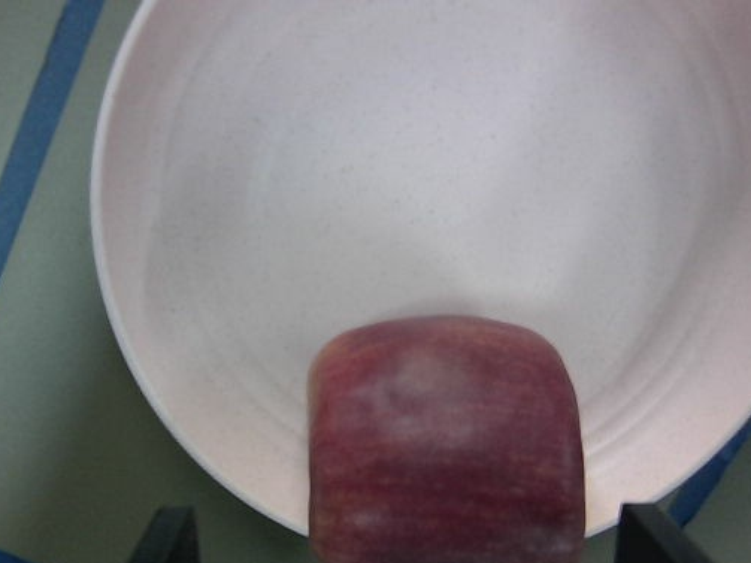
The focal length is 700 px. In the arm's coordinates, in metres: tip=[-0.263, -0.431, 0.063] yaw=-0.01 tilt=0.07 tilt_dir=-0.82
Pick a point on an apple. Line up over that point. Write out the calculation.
Apple: pixel (447, 456)
Going straight down, the gripper lands at: (404, 525)
Offset right in the picture ~ 0.008 m
Offset up in the picture ~ 0.018 m
Picture right, in the arm's axes = (cos(yaw), sin(yaw)) = (cos(-0.01), sin(-0.01)) = (1.000, -0.010)
Picture up, in the arm's axes = (-sin(yaw), cos(yaw)) = (0.010, 1.000)
Move = offset right * picture right + offset up * picture up = 0.008 * (1.000, -0.010) + 0.018 * (0.010, 1.000) = (0.008, 0.018) m
Goal = tip + move = (-0.263, -0.431) + (0.008, 0.018) = (-0.255, -0.413) m
Distance to move = sqrt(0.008**2 + 0.018**2) = 0.01970 m
Lined up already (within 0.02 m)? 0.01970 < 0.02, so yes
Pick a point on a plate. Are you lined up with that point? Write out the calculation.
Plate: pixel (589, 172)
Going straight down, the gripper lands at: (404, 525)
Offset right in the picture ~ 0.059 m
Offset up in the picture ~ 0.078 m
Picture right, in the arm's axes = (cos(yaw), sin(yaw)) = (cos(-0.01), sin(-0.01)) = (1.000, -0.010)
Picture up, in the arm's axes = (-sin(yaw), cos(yaw)) = (0.010, 1.000)
Move = offset right * picture right + offset up * picture up = 0.059 * (1.000, -0.010) + 0.078 * (0.010, 1.000) = (0.060, 0.077) m
Goal = tip + move = (-0.263, -0.431) + (0.060, 0.077) = (-0.203, -0.354) m
Distance to move = sqrt(0.060**2 + 0.077**2) = 0.098 m
Lined up (within 0.02 m)? 0.098 >= 0.02, so no
